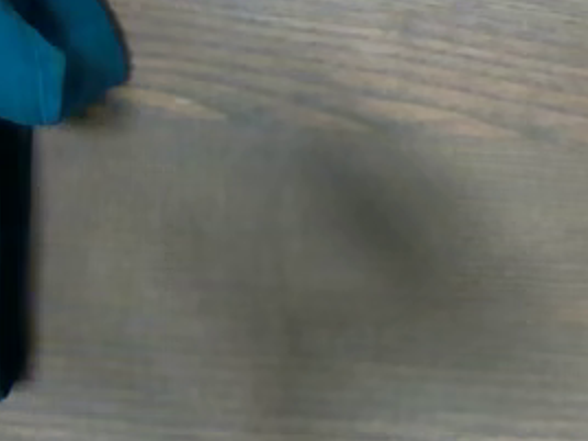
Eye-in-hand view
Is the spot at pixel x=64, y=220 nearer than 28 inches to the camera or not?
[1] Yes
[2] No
1
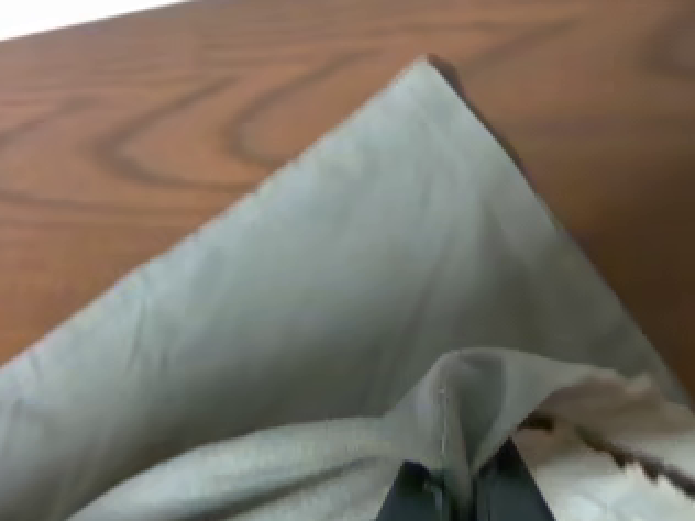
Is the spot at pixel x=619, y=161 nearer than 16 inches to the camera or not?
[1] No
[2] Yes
2
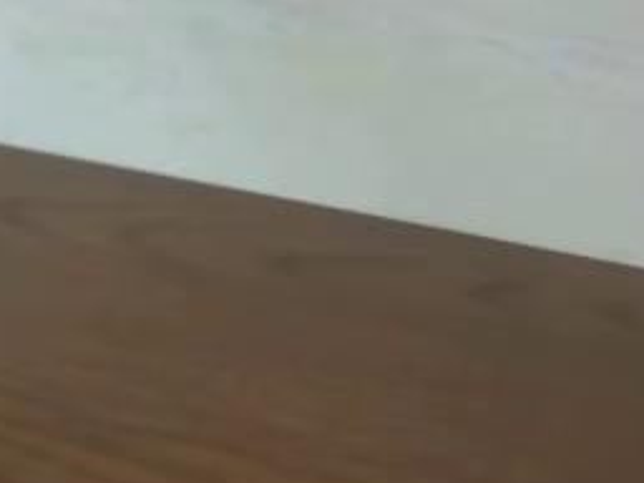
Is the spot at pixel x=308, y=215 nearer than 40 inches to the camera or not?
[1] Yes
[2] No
1
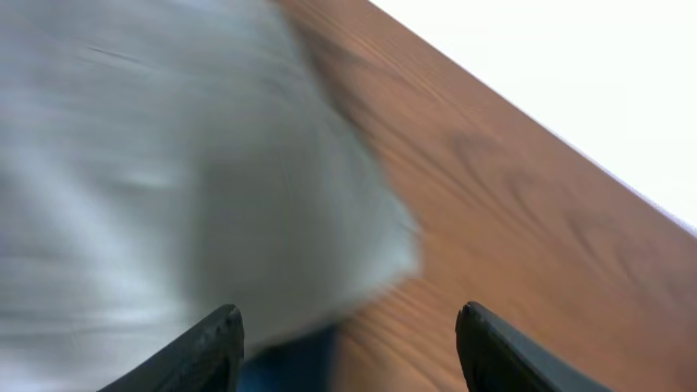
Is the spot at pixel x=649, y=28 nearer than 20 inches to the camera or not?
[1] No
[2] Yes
2
